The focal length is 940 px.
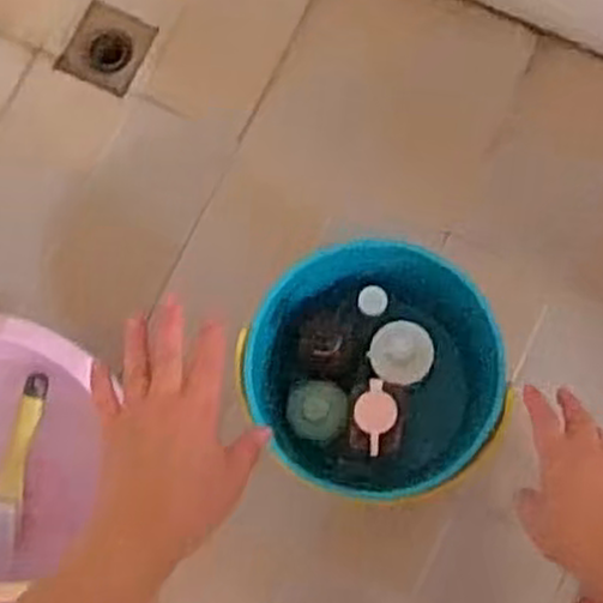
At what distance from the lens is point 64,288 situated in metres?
1.24

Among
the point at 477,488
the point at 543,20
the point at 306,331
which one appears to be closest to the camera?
the point at 306,331

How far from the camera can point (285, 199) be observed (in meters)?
1.27

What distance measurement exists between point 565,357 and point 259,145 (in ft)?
1.60

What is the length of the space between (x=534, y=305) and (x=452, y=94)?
1.017 feet

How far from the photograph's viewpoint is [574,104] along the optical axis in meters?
1.23

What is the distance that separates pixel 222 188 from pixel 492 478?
509mm

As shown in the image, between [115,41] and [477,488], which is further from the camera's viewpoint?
[115,41]

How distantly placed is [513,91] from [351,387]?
50.1cm

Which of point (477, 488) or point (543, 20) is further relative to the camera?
point (543, 20)

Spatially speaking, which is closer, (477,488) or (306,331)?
(306,331)

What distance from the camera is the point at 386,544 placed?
112.8 centimetres

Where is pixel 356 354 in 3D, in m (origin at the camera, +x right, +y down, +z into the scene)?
(0.062, 0.057, 1.021)

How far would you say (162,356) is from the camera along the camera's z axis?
1.944ft

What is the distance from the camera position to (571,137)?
123.4cm

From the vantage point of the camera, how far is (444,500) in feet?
3.69

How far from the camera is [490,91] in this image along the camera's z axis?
125.9 cm

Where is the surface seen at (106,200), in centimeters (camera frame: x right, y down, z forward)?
(-25.1, -13.1, 125.4)

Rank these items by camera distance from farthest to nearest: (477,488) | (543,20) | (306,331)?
(543,20)
(477,488)
(306,331)

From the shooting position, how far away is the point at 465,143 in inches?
49.96

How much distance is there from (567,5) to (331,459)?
0.67 m

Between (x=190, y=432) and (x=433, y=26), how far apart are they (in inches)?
34.66

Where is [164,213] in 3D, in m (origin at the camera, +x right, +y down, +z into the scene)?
(-0.174, -0.114, 1.246)
